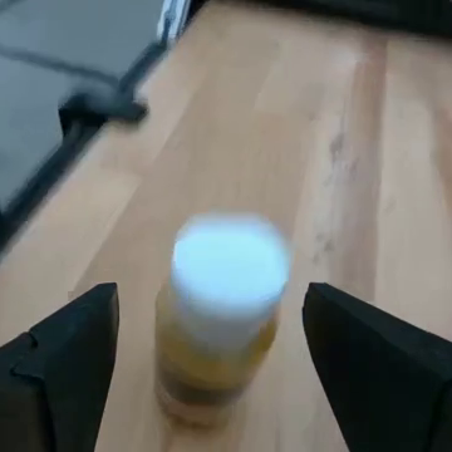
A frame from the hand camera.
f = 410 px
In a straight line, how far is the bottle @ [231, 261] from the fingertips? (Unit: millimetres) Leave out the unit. 18
